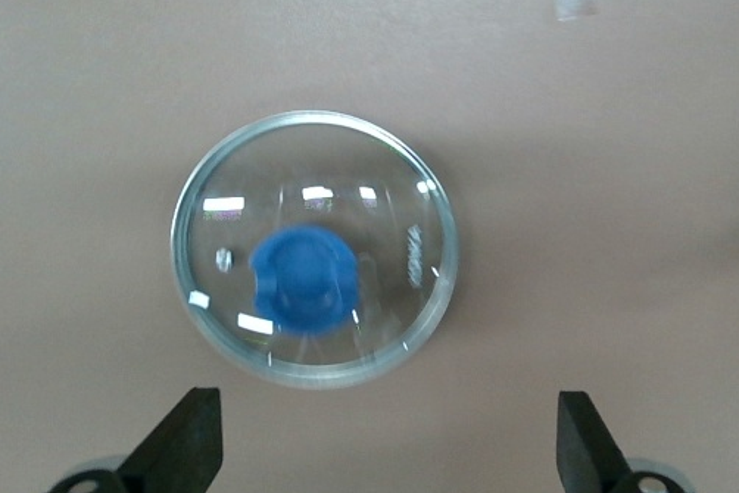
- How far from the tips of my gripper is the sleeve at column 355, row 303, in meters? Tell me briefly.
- This photo doesn't show any sleeve.
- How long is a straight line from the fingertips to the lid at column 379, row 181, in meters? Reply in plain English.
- Distance from the fingertips to the lid at column 379, row 181: 0.188m.
